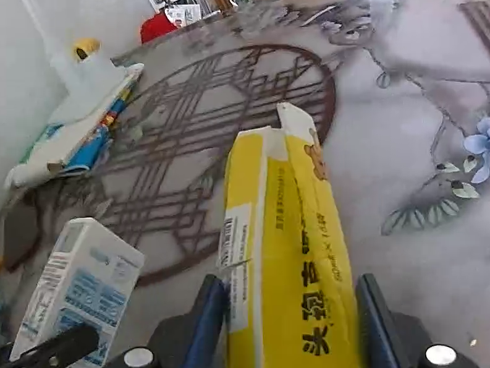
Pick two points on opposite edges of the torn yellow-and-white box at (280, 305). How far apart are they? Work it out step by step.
True span ≈ 3.7 cm
Edge pixels: (230, 314), (354, 292)
Span in the image = √((354 - 230)² + (314 - 292)²) = 126 px
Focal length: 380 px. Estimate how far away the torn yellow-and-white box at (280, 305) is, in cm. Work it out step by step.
Distance = focal length · true span / span in the image = 380 · 3.7 / 126 = 11.2 cm
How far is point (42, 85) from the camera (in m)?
0.711
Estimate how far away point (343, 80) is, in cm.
41.8
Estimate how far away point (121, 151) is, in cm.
50.9
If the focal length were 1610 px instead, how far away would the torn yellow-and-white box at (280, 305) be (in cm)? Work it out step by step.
Distance = focal length · true span / span in the image = 1610 · 3.7 / 126 = 47.3 cm
